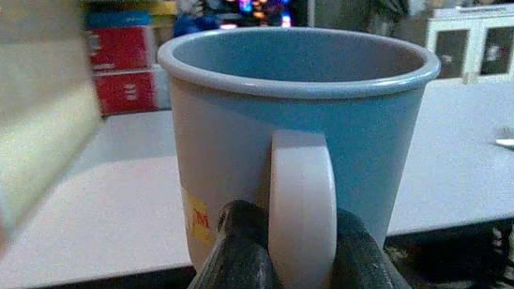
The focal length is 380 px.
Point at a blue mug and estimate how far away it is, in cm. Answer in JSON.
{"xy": [298, 141], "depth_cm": 8.2}
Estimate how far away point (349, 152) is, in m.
0.093
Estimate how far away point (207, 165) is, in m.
0.105
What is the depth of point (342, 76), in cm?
14.7
